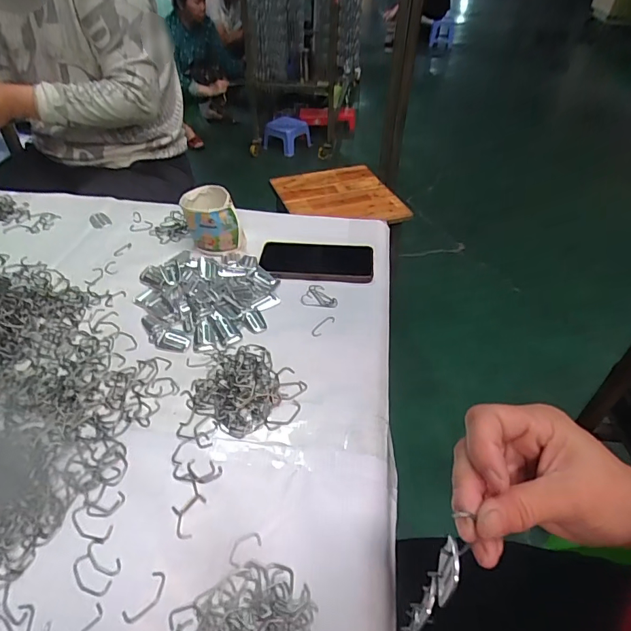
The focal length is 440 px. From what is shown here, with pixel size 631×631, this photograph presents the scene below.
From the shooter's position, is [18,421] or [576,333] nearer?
[18,421]

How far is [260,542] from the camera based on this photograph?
1.229 feet

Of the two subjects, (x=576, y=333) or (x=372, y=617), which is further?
(x=576, y=333)

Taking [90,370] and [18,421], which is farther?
[90,370]

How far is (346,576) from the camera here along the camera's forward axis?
1.163 ft

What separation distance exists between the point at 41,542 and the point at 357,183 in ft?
3.529

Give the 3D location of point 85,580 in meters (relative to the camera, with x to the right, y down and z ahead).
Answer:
(-0.185, 0.213, 0.353)

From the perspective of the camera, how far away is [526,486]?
0.742ft

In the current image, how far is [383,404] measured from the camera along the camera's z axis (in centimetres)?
48.0

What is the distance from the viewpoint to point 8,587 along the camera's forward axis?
1.147ft

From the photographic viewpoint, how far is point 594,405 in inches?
35.38

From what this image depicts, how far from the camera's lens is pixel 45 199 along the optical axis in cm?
79.2

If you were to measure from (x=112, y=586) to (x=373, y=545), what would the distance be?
0.702 ft

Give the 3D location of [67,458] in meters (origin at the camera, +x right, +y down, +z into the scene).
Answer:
(-0.242, 0.140, 0.428)

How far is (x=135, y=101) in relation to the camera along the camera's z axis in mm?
831

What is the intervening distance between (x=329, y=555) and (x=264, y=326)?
0.282 metres

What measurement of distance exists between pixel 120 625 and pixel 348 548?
0.603 feet

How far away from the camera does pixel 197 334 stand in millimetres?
548

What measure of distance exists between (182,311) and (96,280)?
154mm

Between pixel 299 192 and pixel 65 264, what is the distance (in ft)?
2.180

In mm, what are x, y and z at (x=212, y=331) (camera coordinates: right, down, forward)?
(-129, 20, 549)

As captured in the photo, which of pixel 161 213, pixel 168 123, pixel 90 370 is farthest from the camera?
pixel 168 123

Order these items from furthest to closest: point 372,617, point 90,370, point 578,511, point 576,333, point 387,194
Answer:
point 576,333 → point 387,194 → point 90,370 → point 372,617 → point 578,511
